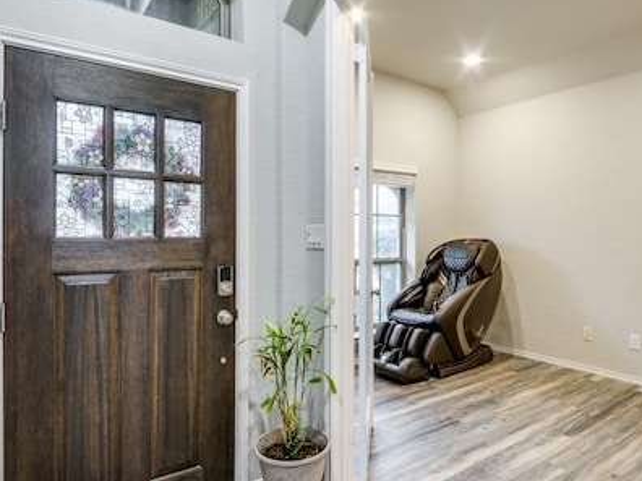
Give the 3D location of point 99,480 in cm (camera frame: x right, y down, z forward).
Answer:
(-83, 91, 170)

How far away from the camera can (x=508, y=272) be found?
4.24 metres

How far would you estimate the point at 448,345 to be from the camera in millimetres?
3553

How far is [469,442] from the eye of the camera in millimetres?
2441

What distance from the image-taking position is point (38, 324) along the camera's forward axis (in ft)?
5.26

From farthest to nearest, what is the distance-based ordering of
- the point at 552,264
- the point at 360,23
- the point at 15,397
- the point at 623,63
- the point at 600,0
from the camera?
the point at 552,264
the point at 623,63
the point at 600,0
the point at 360,23
the point at 15,397

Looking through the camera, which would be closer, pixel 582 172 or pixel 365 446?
pixel 365 446

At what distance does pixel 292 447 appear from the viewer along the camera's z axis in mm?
1814

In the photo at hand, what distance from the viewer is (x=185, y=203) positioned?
73.1 inches

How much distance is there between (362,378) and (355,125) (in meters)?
1.22

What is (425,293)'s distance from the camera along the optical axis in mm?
4055

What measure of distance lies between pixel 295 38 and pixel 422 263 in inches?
115

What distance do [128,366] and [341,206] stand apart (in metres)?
1.07

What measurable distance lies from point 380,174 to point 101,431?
10.1ft

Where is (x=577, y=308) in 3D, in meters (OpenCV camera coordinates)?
(2.31, 0.61, 3.68)

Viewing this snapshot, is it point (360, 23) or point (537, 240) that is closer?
point (360, 23)

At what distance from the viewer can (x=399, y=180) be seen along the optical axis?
4229 millimetres

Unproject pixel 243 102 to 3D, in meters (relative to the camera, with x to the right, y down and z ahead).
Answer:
(-0.34, -0.63, 1.96)

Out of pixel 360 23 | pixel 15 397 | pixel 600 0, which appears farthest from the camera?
pixel 600 0

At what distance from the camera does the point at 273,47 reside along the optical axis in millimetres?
2042

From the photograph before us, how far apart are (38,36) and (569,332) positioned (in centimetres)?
421

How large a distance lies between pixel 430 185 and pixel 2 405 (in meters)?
3.88

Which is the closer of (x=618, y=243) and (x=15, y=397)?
(x=15, y=397)
